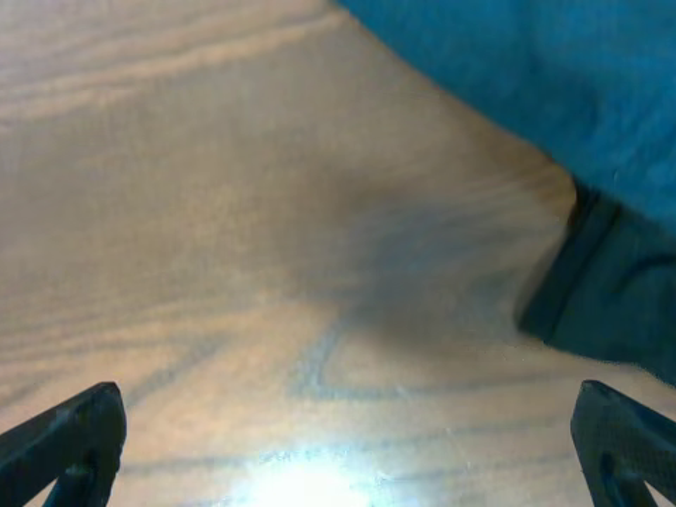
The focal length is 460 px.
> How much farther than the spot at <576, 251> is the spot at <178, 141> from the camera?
0.075 m
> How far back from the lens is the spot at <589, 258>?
0.211 m
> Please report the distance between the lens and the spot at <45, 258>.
0.286 m
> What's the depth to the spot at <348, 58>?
0.288 m
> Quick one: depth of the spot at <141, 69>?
0.315 m
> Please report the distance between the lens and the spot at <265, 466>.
0.229 m
